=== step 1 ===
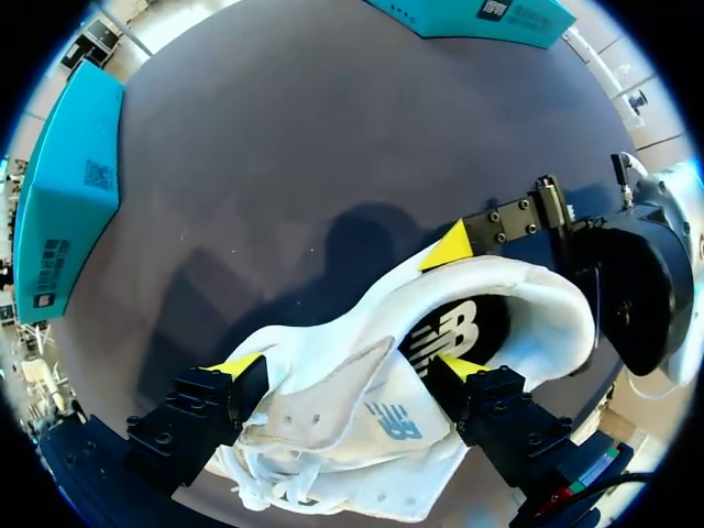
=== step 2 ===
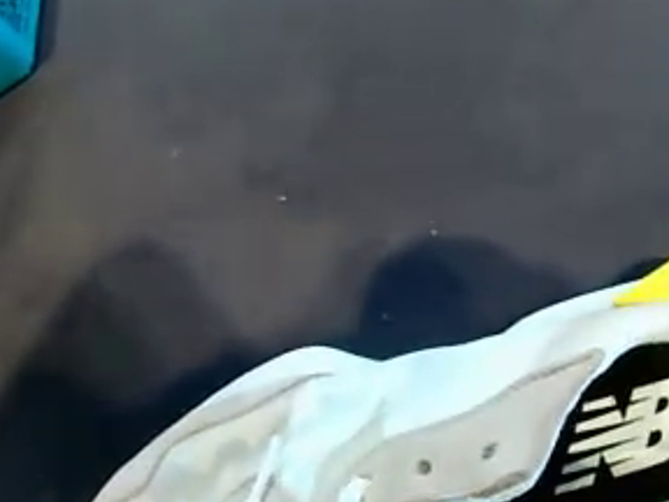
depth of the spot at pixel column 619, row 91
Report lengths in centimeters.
20.1cm
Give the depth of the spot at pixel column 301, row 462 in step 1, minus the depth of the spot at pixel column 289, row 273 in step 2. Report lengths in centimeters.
-11.7cm
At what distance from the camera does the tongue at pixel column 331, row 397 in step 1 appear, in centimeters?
7.1cm
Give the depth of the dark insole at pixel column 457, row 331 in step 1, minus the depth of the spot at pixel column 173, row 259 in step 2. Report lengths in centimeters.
-8.2cm
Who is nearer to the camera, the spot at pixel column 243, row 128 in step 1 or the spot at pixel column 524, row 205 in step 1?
the spot at pixel column 524, row 205 in step 1
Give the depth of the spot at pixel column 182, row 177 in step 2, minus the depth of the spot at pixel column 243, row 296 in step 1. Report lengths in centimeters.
4.9cm
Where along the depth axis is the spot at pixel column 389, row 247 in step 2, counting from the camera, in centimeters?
20.0cm
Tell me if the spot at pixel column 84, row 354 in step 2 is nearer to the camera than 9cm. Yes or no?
no
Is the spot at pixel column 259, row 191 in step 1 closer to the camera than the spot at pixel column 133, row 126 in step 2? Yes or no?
yes
